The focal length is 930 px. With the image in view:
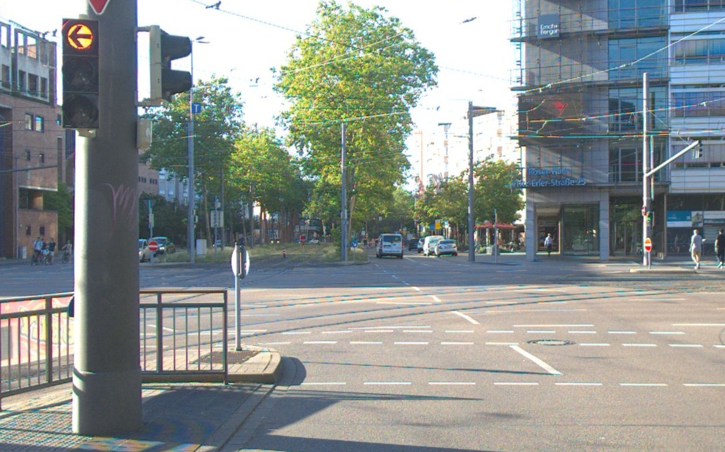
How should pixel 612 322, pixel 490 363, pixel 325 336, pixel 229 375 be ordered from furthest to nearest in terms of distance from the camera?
pixel 612 322 > pixel 325 336 > pixel 490 363 > pixel 229 375

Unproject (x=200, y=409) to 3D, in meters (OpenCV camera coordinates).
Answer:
(-1.46, 1.59, 8.49)

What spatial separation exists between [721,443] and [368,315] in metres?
12.7

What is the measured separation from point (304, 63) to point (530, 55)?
53.2 feet

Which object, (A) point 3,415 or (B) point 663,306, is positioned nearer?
(A) point 3,415

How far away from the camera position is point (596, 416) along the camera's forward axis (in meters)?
8.03

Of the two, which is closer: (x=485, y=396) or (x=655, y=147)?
(x=485, y=396)

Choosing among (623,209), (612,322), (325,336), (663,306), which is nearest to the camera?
(325,336)

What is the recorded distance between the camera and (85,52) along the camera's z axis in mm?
7299

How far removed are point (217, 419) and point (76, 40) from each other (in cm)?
316

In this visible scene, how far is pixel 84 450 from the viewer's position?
6.96 meters

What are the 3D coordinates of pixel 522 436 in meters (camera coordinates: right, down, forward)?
(1.30, 1.63, 7.39)

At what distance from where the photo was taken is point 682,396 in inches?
358

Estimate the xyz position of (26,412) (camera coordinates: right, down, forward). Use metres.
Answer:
(-3.04, 1.61, 8.64)

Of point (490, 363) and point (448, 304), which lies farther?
point (448, 304)

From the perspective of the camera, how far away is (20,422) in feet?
26.5

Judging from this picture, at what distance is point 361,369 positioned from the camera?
11.1 meters

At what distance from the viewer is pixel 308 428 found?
766 cm

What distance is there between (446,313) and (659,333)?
5.67 m

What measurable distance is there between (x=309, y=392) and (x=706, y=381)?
437 centimetres

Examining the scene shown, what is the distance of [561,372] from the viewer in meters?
10.8

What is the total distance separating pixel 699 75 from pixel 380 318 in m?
46.8

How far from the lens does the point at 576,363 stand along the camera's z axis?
37.9 ft
